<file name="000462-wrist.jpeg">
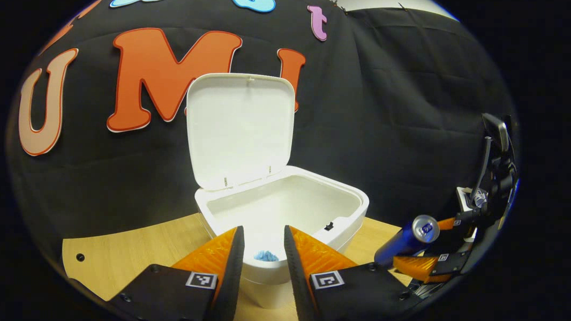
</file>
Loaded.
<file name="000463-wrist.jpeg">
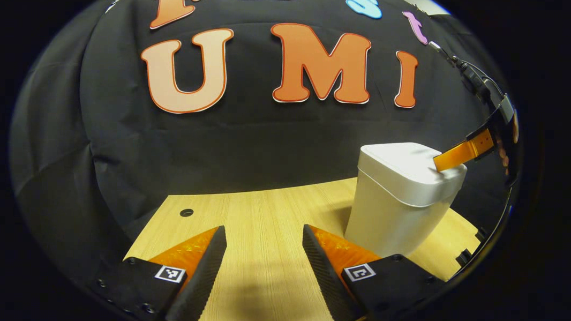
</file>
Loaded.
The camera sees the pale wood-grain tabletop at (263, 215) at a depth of 19.5 in.
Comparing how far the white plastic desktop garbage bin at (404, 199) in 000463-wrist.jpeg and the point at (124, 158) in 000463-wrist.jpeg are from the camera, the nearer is the white plastic desktop garbage bin at (404, 199) in 000463-wrist.jpeg.
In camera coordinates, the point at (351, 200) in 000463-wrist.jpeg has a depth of 23.1 in.
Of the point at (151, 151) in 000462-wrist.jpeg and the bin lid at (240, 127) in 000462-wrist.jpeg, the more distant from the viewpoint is the point at (151, 151) in 000462-wrist.jpeg.
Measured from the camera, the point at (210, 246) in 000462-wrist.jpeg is 4.0 in away.
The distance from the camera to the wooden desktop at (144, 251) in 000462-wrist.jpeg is 13.0 in.
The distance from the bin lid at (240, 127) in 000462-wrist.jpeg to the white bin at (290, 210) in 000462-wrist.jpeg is 9.5 in.
